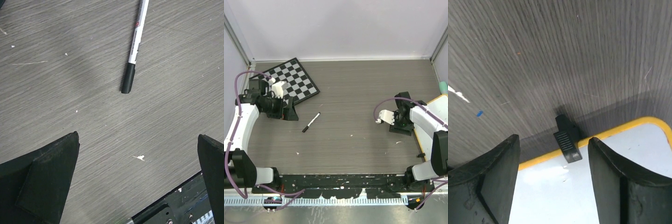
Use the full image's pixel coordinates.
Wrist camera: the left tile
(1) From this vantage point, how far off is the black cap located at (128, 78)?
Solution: 27.3 cm
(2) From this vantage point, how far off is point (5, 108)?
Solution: 25.5 cm
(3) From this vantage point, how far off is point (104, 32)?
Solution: 25.8 cm
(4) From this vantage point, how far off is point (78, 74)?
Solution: 26.4 cm
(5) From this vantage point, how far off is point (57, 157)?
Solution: 11.5 cm
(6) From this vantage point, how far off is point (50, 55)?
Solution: 25.1 cm
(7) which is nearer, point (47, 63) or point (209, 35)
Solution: Point (47, 63)
